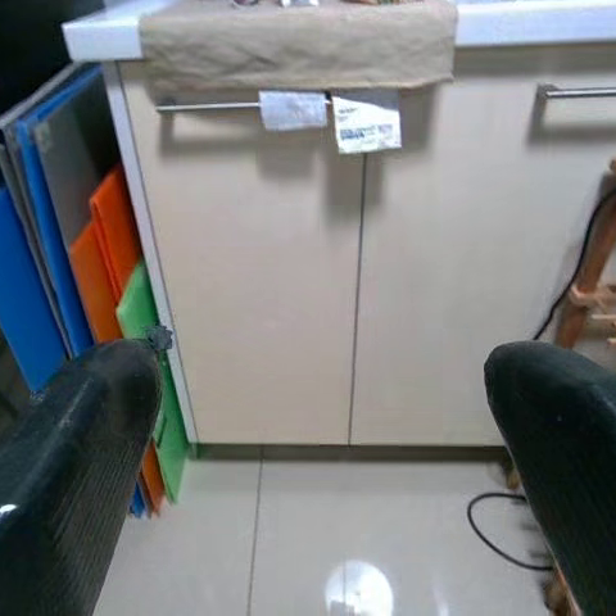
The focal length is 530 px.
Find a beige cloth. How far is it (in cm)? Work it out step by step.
Location: (199, 44)
Endpoints: (143, 45), (453, 45)
Span in the image = 453 - 143 = 310 px
Real span ~ 32.0 cm
Depth = focal length * real span / span in the image = 530 * 32.0 / 310 = 54.7 cm
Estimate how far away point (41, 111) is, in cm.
57.9
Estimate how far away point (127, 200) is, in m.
0.72
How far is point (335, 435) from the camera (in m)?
0.92
